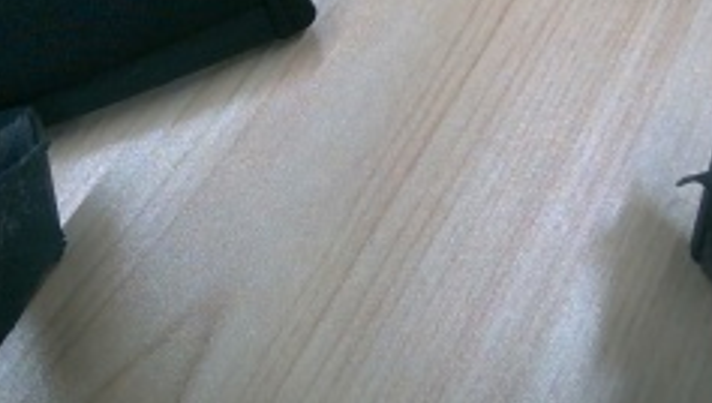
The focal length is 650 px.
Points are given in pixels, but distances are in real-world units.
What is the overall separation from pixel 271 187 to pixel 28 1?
45mm

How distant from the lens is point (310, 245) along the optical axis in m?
0.096

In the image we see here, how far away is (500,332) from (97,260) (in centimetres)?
5.8

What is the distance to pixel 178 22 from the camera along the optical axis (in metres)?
0.095

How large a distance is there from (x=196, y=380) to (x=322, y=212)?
2.9 cm

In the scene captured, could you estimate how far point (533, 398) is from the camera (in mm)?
92

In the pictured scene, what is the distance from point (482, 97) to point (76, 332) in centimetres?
7.0

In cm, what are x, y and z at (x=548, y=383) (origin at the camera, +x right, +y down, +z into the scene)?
(2.6, 2.5, 9.2)

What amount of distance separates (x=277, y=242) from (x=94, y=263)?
2.7cm

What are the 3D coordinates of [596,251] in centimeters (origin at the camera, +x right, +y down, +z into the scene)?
(3.5, 0.7, 9.8)

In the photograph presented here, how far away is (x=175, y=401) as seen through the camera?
0.293 ft

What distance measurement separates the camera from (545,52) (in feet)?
0.354

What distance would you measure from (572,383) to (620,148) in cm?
3.7

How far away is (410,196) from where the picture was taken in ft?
0.326

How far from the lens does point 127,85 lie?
0.096 meters

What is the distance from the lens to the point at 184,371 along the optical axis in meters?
0.090

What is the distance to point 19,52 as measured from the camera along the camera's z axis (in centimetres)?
9.1

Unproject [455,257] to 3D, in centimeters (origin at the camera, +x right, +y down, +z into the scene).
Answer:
(1.4, 0.8, 9.7)
